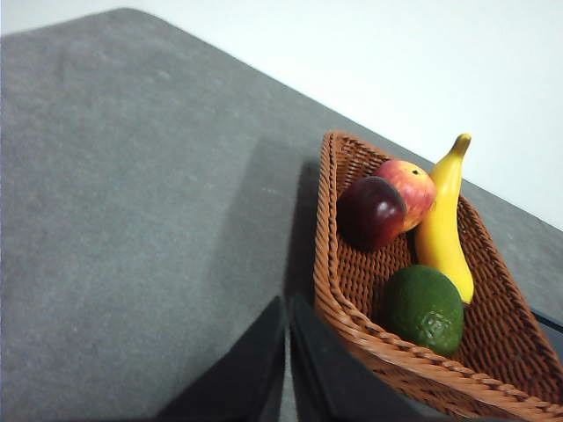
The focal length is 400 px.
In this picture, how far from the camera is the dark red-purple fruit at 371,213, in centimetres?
approx. 34.6 centimetres
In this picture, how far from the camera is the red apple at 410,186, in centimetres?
approx. 38.9 centimetres
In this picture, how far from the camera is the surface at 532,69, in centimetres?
approx. 65.3 centimetres
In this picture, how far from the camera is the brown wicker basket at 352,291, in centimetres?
approx. 32.4 centimetres
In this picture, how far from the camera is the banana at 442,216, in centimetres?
approx. 40.7 centimetres
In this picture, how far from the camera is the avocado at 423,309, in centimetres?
approx. 26.9 centimetres
